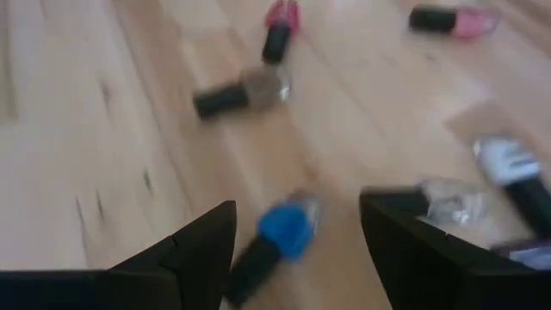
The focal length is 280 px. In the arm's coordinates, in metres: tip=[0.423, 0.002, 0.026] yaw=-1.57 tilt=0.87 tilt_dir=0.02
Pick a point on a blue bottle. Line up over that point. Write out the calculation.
Blue bottle: at (281, 232)
Spot straight below the gripper: (299, 227)
Gap right in the picture: about -0.009 m
Gap up in the picture: about -0.002 m
Picture right, in the arm's axes = (cos(yaw), sin(yaw)) = (cos(-1.57), sin(-1.57)) = (0.001, -1.000)
Picture up, in the arm's axes = (-sin(yaw), cos(yaw)) = (1.000, 0.001)
Move = gap right * picture right + gap up * picture up = -0.009 * (0.001, -1.000) + (-0.002) * (1.000, 0.001) = (-0.002, 0.009) m
New position = tip + move = (0.423, 0.002) + (-0.002, 0.009) = (0.421, 0.011) m
Length of the move = sqrt((-0.002)^2 + 0.009^2) = 0.009 m
Lined up before moving (within 0.02 m)? 0.009 < 0.02, so yes
